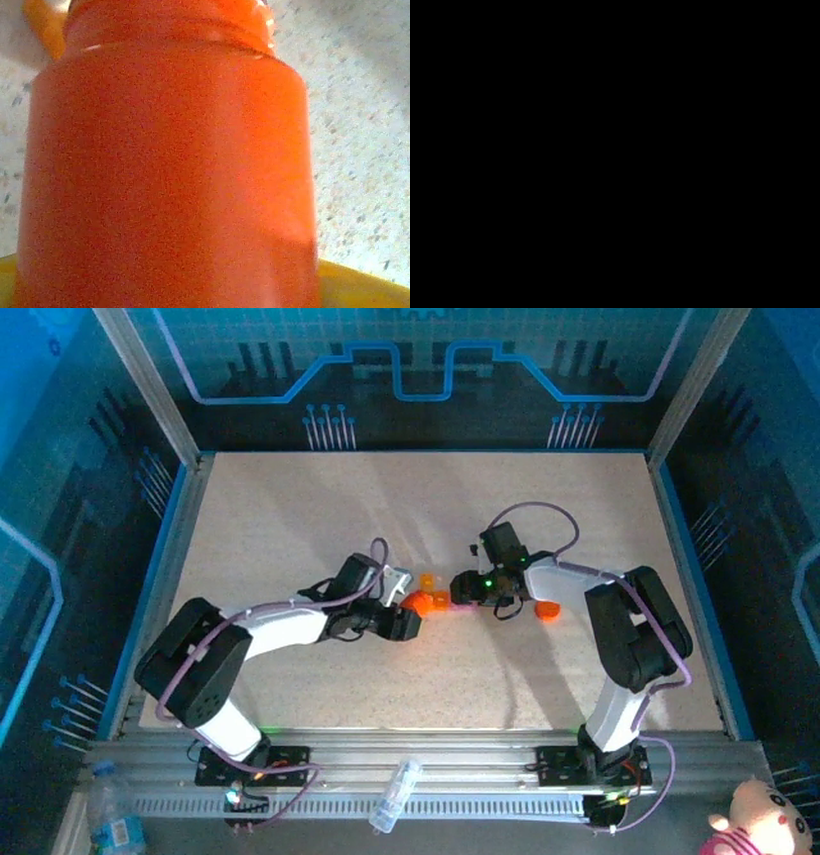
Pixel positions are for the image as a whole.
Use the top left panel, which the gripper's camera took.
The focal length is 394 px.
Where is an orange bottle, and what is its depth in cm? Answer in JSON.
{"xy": [163, 189], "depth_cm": 5.2}
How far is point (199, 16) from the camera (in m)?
0.062
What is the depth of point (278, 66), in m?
0.062
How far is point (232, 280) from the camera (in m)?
0.051
